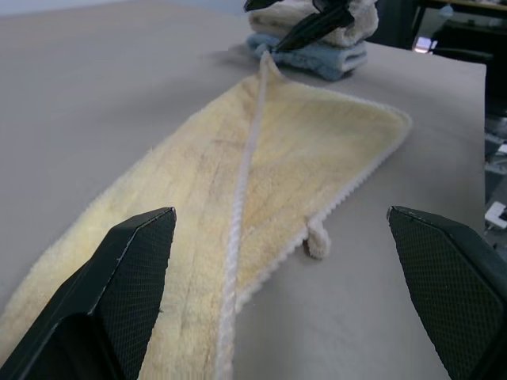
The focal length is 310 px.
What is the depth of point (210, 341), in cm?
12.9
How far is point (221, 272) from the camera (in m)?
0.154
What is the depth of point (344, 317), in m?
0.151
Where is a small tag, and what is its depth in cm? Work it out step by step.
Pixel: (317, 240)
Endpoints: (307, 237), (329, 238)
Apparent size = sqrt((329 - 307)**2 + (238 - 237)**2) = 22 px
Actual size ~ 1.3 cm
Depth = focal length * actual size / apparent size = 310 * 1.3 / 22 = 18.3 cm
